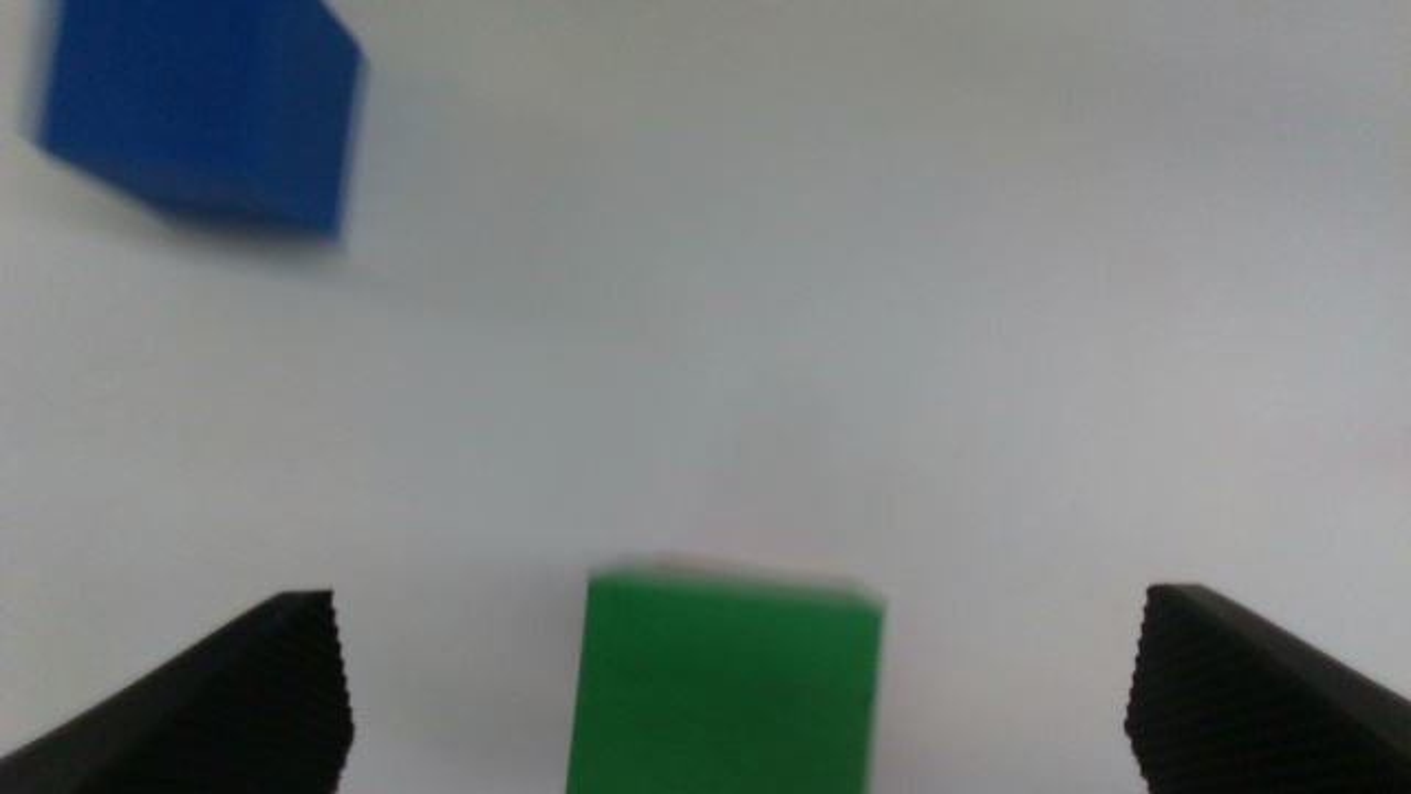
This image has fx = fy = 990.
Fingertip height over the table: 12.8 centimeters.
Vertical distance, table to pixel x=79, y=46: 5.5 centimeters.
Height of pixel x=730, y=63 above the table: 0.0 centimeters.
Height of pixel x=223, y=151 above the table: 5.0 centimeters.
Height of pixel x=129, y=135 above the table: 5.2 centimeters.
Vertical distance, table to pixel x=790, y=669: 8.2 centimeters.
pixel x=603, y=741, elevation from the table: 8.6 centimeters.
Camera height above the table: 24.9 centimeters.
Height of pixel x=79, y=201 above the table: 0.0 centimeters.
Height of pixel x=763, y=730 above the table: 8.4 centimeters.
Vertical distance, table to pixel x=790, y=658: 8.2 centimeters.
